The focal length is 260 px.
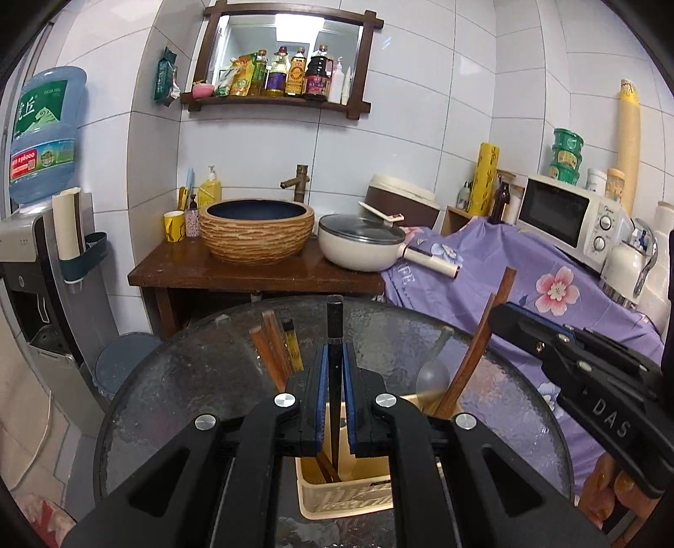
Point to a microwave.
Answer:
(565,215)

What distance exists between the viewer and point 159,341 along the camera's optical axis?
720 mm

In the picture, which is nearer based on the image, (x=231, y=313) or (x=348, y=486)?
(x=348, y=486)

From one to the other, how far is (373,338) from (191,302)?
2.325 ft

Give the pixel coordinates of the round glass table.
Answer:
[169, 401]

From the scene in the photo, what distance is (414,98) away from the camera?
35.77 inches

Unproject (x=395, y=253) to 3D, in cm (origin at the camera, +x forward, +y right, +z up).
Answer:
(76.1, 17.7, 9.2)

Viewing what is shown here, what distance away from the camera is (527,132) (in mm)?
785

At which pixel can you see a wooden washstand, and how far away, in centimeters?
[253, 274], 69.6 centimeters

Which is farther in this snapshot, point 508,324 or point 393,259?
point 393,259

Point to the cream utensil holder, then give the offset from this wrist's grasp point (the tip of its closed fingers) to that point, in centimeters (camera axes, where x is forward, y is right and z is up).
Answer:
(337,502), offset (3.1, 0.1, -15.0)

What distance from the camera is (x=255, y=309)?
56.0 centimetres

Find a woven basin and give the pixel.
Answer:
[257,230]

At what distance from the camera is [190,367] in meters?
0.373

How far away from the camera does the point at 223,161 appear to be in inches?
35.58

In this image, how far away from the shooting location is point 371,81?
849mm

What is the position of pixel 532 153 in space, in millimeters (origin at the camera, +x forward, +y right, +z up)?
(792, 869, 582)

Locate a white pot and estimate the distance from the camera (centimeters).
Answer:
(358, 247), 72.2 centimeters

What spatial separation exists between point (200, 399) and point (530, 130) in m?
1.460

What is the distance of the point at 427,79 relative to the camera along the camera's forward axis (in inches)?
34.11

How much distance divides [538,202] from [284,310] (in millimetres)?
985

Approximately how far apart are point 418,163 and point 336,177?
39.3cm

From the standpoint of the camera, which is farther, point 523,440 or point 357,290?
point 357,290
